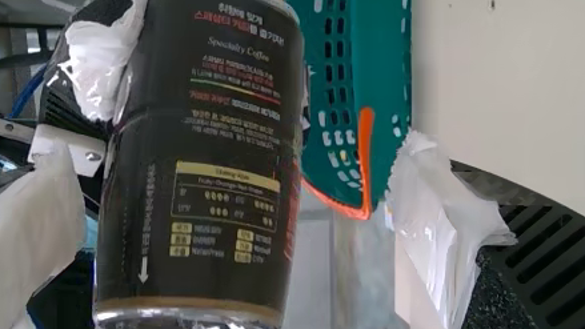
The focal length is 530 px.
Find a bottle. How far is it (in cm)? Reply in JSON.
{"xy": [201, 151], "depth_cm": 16.2}
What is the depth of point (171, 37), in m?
0.177
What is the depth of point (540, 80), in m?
0.386
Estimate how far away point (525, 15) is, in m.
0.392
